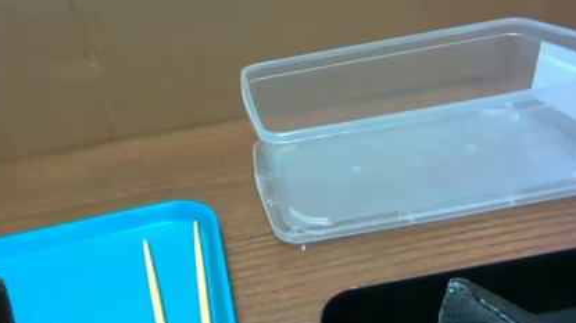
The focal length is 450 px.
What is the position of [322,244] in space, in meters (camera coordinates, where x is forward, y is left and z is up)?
(0.388, -0.027, -0.069)

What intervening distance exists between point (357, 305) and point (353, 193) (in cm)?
11.8

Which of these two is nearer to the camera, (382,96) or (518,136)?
(518,136)

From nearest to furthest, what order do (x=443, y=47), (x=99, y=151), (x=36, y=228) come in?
(x=36, y=228) → (x=443, y=47) → (x=99, y=151)

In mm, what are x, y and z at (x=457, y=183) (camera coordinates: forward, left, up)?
(400, -139, -18)

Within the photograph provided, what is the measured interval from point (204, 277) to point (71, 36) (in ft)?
1.224

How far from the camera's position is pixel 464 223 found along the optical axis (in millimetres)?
395

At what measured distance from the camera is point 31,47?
532 mm

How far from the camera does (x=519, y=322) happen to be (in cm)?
7.9

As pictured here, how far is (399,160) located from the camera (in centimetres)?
37.3

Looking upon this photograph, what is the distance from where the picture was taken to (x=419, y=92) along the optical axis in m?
0.535

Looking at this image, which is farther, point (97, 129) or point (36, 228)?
point (97, 129)

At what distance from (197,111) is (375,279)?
0.364m

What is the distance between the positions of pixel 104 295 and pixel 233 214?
14.1cm

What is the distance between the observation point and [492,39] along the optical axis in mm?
521

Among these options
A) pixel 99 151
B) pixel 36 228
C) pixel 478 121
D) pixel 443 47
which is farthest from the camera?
pixel 99 151

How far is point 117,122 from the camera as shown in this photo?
60.5 cm

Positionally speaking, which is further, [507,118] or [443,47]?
[443,47]

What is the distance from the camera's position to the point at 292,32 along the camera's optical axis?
586 mm

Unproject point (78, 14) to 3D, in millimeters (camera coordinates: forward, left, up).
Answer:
(522, 261, 184)

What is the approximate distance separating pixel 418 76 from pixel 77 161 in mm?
441

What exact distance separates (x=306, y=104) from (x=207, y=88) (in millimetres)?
166

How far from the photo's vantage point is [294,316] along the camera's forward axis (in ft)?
1.064
